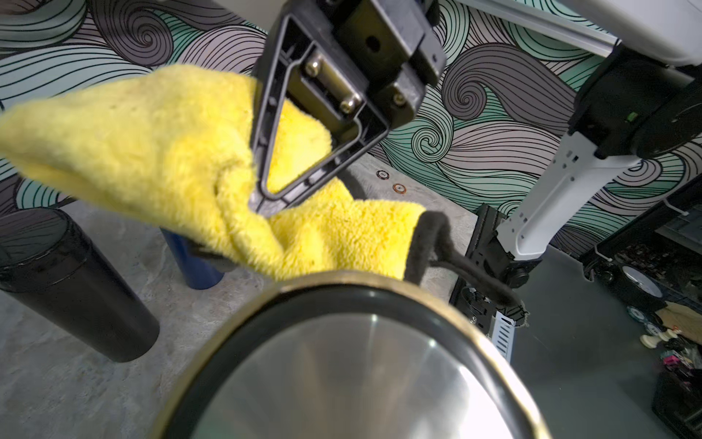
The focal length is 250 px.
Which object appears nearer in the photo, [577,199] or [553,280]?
[577,199]

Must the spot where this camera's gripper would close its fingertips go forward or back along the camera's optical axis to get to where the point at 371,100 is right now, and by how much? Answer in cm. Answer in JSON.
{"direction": "forward", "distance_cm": 2.0}

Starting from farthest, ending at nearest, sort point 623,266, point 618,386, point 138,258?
point 623,266
point 618,386
point 138,258

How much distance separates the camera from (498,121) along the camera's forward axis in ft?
2.128

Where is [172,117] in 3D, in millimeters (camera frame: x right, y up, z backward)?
(-60, 34, -85)

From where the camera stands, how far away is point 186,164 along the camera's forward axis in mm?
82

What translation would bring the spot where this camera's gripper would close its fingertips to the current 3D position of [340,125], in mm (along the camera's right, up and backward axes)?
(-3, 95, -23)

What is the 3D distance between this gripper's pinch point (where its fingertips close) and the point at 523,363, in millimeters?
529

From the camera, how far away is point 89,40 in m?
0.431

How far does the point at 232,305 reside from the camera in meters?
0.421

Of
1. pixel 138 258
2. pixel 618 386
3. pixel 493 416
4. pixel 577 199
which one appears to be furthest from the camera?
pixel 618 386

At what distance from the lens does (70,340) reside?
0.347 m

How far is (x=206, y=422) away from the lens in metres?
0.060

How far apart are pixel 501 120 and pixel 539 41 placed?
0.531 ft

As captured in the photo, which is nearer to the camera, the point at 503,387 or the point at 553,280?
the point at 503,387

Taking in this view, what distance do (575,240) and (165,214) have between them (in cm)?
93.4

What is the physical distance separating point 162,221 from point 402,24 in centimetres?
11.4

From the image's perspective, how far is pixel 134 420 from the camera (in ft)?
1.012

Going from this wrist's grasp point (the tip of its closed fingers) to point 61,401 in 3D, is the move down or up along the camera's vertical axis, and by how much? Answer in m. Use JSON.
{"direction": "down", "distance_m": 0.158}

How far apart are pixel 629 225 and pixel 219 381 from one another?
0.915 metres

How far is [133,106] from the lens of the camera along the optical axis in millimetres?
85

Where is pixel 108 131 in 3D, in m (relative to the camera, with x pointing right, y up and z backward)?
(-0.078, 0.028, -0.080)

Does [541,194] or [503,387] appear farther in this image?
[541,194]

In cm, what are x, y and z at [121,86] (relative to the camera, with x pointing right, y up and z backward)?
(-8.1, 4.7, -8.8)

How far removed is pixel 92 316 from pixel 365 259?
32.9 centimetres

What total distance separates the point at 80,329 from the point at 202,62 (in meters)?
0.591

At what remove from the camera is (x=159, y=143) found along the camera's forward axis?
82 millimetres
